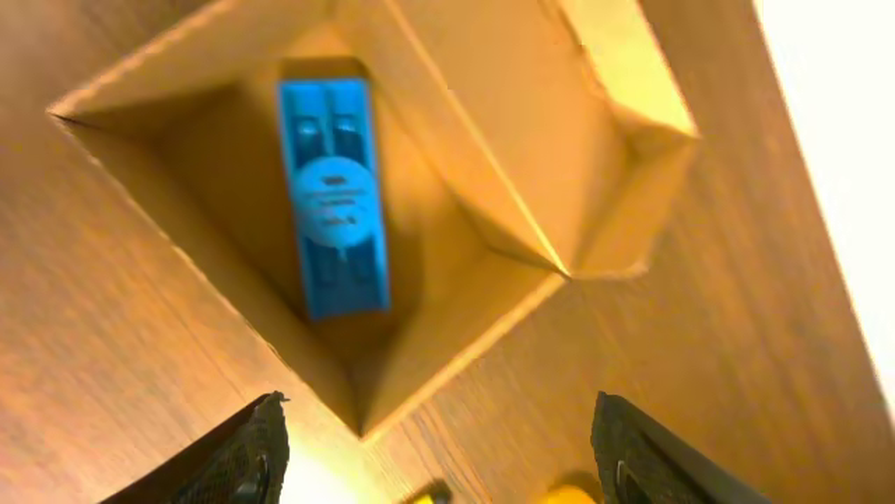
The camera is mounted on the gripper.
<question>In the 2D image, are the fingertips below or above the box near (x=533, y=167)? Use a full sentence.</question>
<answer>In the 2D image, the fingertips are below the box near (x=533, y=167).</answer>
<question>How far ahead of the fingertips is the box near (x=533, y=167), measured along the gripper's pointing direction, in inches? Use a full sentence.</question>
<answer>Along the gripper's pointing direction, the box near (x=533, y=167) lies ahead of the fingertips by 6.3 in.</answer>
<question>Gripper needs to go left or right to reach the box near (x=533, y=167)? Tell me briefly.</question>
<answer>Measured against the claw, the box near (x=533, y=167) lies right.</answer>
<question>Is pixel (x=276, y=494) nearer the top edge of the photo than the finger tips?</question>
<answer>No.</answer>
